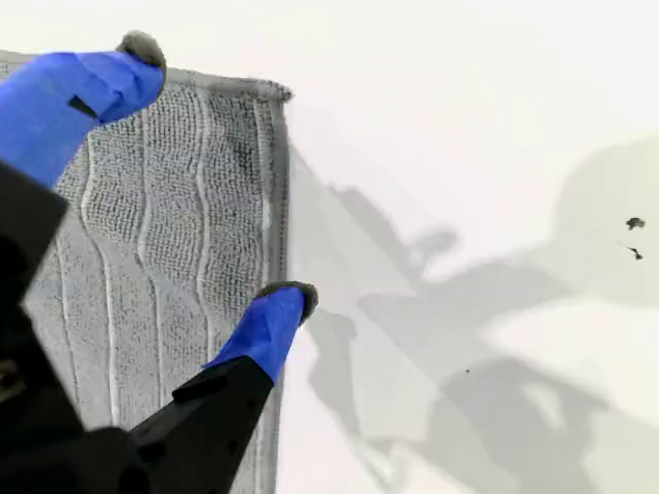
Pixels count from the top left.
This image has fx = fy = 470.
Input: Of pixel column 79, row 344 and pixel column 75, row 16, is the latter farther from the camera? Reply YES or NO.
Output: NO.
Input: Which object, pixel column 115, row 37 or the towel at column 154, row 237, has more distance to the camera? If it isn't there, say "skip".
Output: towel at column 154, row 237
